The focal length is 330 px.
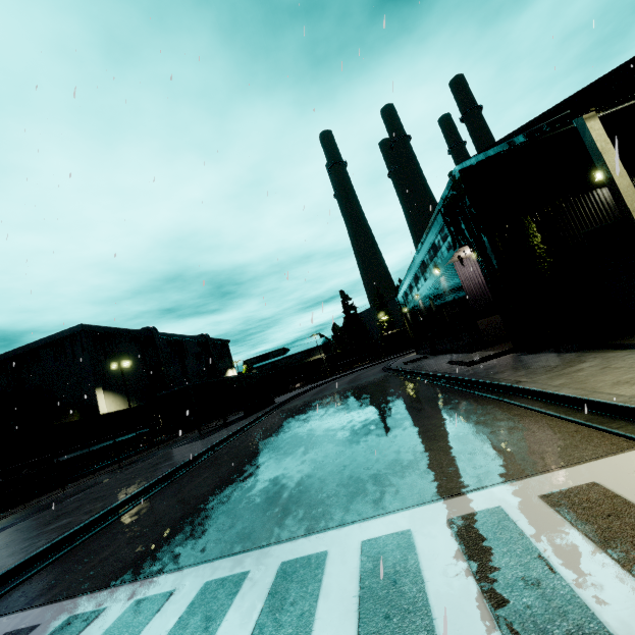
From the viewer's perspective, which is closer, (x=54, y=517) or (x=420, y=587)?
(x=420, y=587)

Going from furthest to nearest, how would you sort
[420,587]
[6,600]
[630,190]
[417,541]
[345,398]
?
[345,398] → [630,190] → [6,600] → [417,541] → [420,587]

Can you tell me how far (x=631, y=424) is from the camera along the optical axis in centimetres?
455

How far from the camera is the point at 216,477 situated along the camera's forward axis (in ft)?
32.6

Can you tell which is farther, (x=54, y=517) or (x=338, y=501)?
(x=54, y=517)

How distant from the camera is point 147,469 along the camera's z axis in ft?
49.2

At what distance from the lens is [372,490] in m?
5.29

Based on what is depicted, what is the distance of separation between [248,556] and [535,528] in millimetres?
3582

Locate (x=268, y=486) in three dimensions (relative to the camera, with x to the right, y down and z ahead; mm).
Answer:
(-1106, 3825, 7312)

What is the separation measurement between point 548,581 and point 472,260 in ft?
56.7

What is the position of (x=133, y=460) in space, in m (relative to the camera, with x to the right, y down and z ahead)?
(-13.28, 10.30, 23.27)

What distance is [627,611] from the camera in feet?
7.05

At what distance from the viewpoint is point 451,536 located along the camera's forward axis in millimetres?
3500

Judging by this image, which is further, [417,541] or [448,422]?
[448,422]

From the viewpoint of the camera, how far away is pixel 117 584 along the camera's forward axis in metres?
4.90

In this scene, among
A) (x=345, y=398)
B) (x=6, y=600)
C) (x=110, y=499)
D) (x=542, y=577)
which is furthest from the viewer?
(x=345, y=398)

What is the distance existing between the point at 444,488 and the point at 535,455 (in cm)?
142

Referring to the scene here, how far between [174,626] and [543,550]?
12.5 feet

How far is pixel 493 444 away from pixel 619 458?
179 centimetres

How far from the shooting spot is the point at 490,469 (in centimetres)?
472

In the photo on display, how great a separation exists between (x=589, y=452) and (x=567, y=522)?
1666 mm

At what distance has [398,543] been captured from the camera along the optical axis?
3.67 m

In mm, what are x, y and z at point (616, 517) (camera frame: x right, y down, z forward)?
(2755, 1848, 3016)
